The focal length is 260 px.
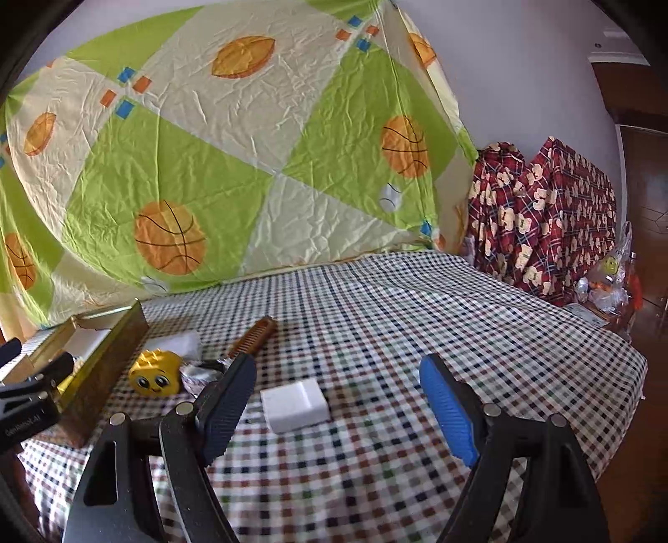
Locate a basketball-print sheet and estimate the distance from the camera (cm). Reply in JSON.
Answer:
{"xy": [209, 167], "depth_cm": 41.1}

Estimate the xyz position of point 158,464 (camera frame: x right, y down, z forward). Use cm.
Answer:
(-14.0, 13.9, 12.7)

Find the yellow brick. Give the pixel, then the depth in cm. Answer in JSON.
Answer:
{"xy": [155, 374], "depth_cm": 19.7}

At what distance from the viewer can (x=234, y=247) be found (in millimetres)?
478

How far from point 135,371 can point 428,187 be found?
657mm

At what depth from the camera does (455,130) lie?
574mm

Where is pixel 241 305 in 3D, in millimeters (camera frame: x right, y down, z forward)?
(-162, 30, 416)

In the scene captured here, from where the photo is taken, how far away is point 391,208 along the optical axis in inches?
22.30

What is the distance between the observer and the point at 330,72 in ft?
1.385

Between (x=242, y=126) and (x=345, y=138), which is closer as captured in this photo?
(x=242, y=126)

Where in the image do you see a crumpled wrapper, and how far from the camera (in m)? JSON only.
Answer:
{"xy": [201, 374], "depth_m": 0.191}

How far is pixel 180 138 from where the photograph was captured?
0.369 metres

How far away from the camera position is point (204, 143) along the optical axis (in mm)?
392

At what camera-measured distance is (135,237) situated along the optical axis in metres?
0.392

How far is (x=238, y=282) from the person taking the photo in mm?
519

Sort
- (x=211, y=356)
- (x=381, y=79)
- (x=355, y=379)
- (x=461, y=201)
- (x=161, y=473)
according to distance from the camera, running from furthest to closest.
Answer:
(x=461, y=201), (x=381, y=79), (x=211, y=356), (x=355, y=379), (x=161, y=473)

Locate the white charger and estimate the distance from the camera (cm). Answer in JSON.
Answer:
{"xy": [297, 403], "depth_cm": 17.9}

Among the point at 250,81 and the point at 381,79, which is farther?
the point at 381,79

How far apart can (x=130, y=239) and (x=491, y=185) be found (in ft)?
3.003

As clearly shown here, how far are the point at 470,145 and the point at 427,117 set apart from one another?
16.7 centimetres

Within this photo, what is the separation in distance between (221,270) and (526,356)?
52.8cm

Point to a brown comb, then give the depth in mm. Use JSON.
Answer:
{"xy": [253, 336], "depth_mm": 290}
